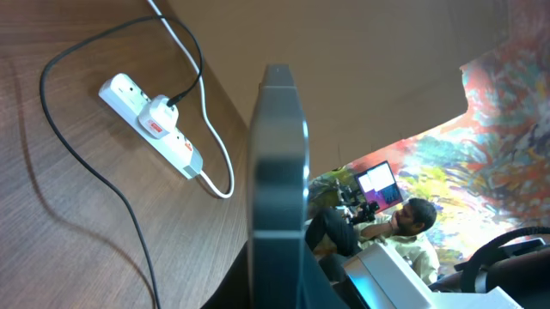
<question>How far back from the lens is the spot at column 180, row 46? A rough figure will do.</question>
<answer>70 centimetres.</answer>
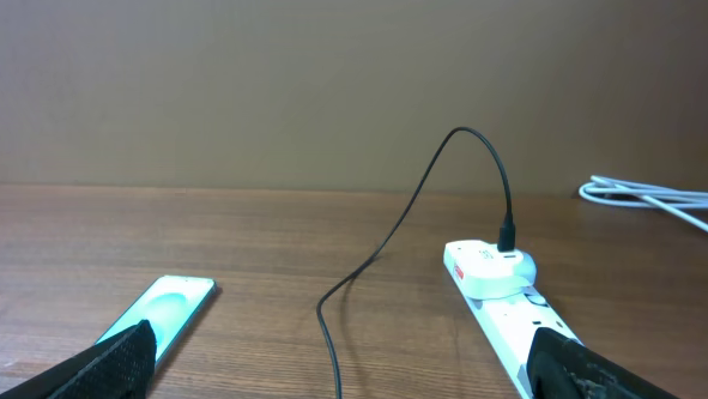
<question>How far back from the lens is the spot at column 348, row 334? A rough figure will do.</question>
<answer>35 centimetres.</answer>
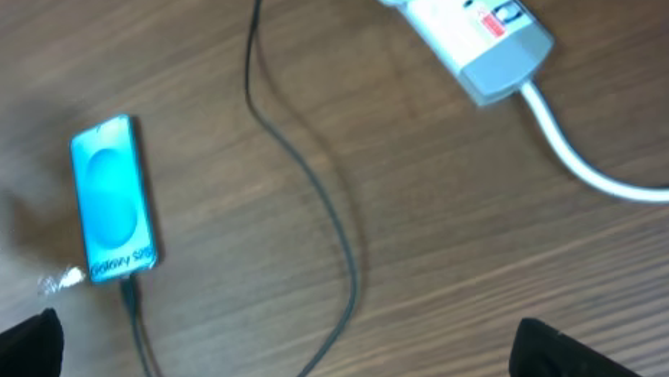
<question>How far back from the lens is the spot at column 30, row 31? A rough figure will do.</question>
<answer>47 centimetres.</answer>
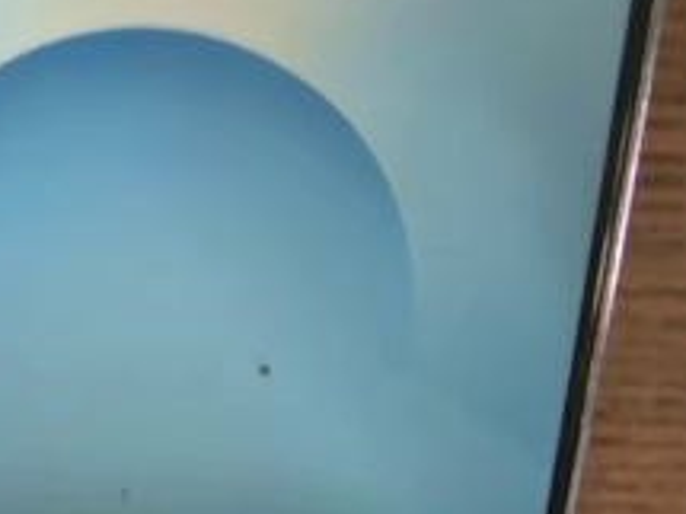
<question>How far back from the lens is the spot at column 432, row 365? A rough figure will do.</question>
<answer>9 centimetres.</answer>
